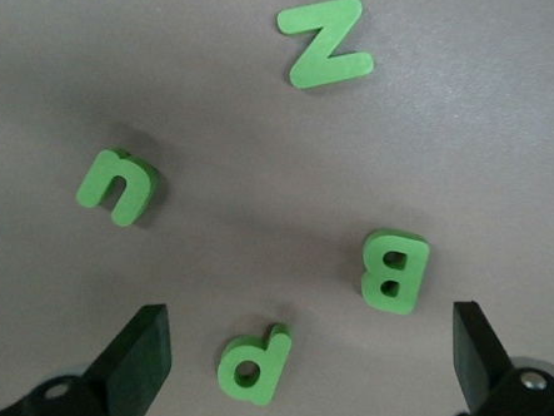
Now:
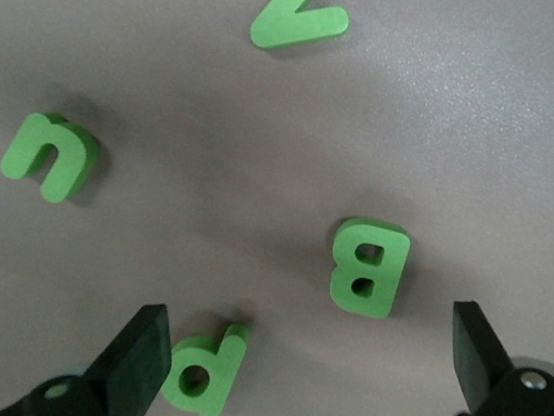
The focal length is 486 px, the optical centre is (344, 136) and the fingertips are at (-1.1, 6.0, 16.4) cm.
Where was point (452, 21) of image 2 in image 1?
[459, 59]
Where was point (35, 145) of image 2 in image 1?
[106, 178]
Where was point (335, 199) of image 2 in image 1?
[364, 213]
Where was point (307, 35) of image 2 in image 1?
[338, 77]
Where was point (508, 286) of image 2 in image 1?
[512, 283]
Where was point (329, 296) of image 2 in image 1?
[361, 297]
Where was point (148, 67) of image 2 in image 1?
[200, 106]
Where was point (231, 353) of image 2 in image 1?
[279, 349]
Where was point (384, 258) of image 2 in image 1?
[407, 263]
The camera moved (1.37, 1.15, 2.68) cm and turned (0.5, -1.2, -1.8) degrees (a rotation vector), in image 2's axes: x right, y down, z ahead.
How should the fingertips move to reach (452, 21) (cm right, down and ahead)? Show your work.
In image 1: (459, 59)
Lens distortion: small
With the camera's turn undone = (459, 59) rotated by (-0.5, 1.2, 1.8) degrees = (472, 67)
Parallax in y = 67 - 21 = 46 px
Pixels from centre = 67 - 136 = -69 px
Depth = (focal length × move down - pixels from centre × move ahead) / parallax = (486 × 1.15 - (-69) × 2.68) / 46 = (558.9 - (-184.92)) / 46 = 743.82 / 46 = 16.2 cm
Right of the camera = (x - centre x) × depth / focal length = (452 - 344) × 16.2 / 486 = 3.6 cm
Down from the camera = (y - centre y) × depth / focal length = (21 - 136) × 16.2 / 486 = -3.8 cm
From the fingertips = (right, down, depth) - fingertips = (3.6, -3.8, 16.2) - (-1.1, 6.0, 16.4) = (4.7, -9.8, -0.2) cm
Between the fingers? no
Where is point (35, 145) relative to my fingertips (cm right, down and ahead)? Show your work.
In image 1: (106, 178)
Lens distortion: small
With the camera's turn undone = (106, 178) rotated by (-0.5, 1.2, 1.8) degrees = (117, 175)
Parallax in x = 117 - 35 = 82 px
Pixels from centre = 117 - 344 = -227 px
Depth = (focal length × move right - pixels from centre × move ahead) / parallax = (486 × 1.37 - (-227) × 2.68) / 82 = (665.82 - (-608.36)) / 82 = 1274.18 / 82 = 15.5 cm
Right of the camera = (x - centre x) × depth / focal length = (35 - 344) × 15.5 / 486 = -9.9 cm
Down from the camera = (y - centre y) × depth / focal length = (145 - 136) × 15.5 / 486 = 0.3 cm
From the fingertips = (right, down, depth) - fingertips = (-9.9, 0.3, 15.5) - (-1.1, 6.0, 16.4) = (-8.8, -5.7, -0.9) cm
Between the fingers? no
